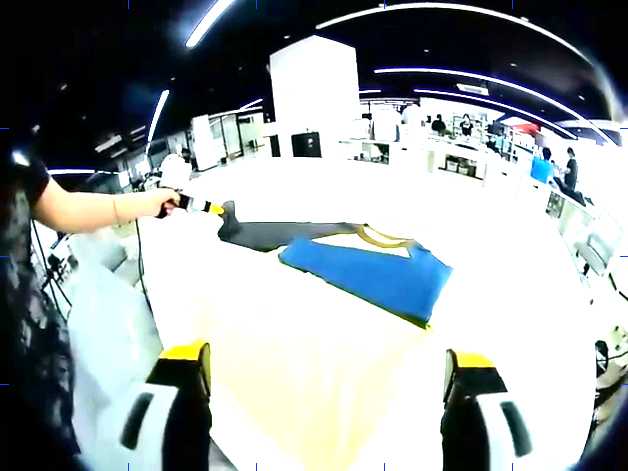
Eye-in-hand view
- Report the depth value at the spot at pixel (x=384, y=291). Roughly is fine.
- About 12 inches.
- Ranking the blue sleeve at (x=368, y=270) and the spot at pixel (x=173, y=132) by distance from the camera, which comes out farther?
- The spot at pixel (x=173, y=132).
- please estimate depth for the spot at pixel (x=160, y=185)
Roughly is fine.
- About 13 inches.
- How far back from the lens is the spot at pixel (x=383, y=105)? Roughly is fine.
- About 194 inches.
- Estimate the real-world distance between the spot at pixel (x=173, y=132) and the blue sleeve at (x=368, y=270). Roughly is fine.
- About 261 inches.
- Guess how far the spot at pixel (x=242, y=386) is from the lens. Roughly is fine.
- About 8 inches.
